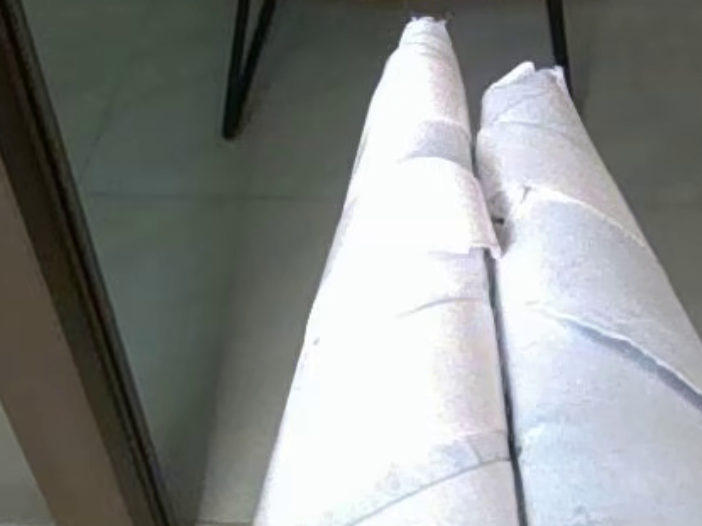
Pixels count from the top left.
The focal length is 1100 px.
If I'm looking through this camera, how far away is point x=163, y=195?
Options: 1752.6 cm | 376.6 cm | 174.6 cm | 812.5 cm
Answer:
174.6 cm
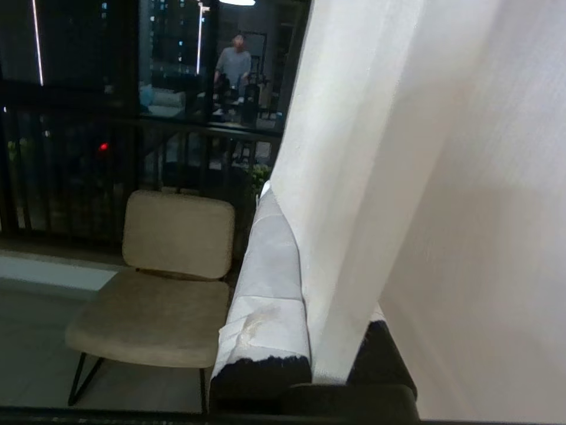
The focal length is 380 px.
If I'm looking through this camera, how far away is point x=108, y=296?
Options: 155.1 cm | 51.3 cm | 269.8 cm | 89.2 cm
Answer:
155.1 cm
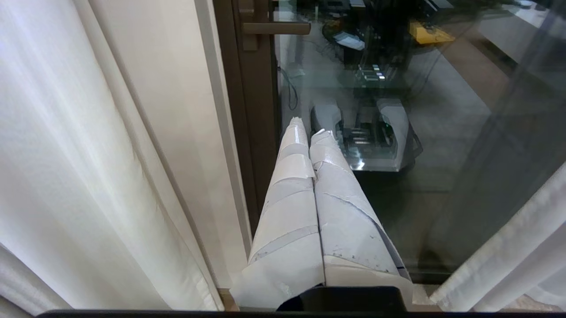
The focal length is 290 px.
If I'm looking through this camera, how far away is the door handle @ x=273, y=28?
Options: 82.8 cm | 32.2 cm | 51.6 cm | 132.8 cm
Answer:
51.6 cm
